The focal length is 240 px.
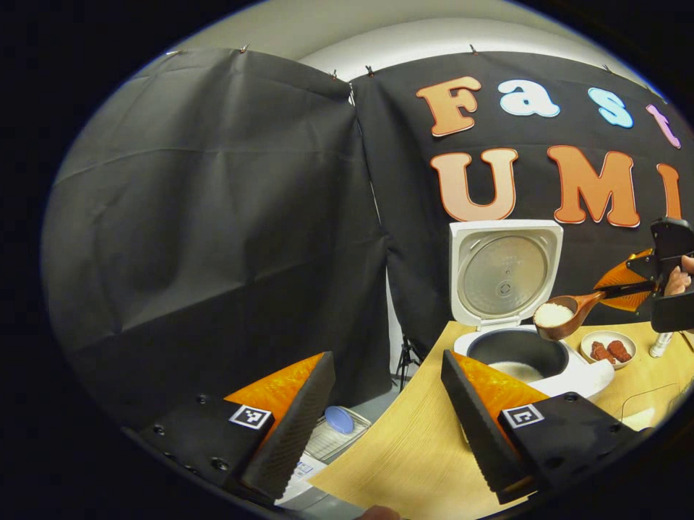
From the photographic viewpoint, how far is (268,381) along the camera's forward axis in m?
0.105

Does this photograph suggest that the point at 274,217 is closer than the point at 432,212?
Yes

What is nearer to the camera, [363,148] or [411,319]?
[363,148]

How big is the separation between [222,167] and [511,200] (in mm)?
895

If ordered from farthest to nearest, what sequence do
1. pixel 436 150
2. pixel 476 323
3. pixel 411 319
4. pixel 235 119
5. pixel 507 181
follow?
pixel 411 319
pixel 436 150
pixel 507 181
pixel 235 119
pixel 476 323

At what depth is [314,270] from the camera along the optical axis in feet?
2.405

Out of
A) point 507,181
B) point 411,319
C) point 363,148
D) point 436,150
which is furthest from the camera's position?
point 411,319

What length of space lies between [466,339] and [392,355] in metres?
0.951

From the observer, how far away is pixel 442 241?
883 mm

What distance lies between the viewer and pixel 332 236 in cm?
80.6

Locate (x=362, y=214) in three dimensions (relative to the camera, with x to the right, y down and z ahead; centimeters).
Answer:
(6.1, -21.1, 93.3)

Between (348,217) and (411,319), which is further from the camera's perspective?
(411,319)

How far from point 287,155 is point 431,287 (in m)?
0.860

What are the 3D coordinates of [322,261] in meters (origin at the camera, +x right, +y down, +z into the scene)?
(-0.083, 0.004, 0.761)

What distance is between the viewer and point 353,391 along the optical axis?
3.317ft

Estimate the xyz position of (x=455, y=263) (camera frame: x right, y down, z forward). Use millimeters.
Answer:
(199, 8, 391)

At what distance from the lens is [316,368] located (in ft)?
0.403

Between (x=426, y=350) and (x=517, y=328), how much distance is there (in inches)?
32.82

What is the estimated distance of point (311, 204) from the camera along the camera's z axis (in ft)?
2.359

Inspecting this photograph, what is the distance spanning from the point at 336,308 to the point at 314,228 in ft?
1.076

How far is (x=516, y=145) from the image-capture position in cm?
54.0

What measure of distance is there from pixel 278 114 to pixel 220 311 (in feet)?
2.324

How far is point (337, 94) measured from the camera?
855 millimetres
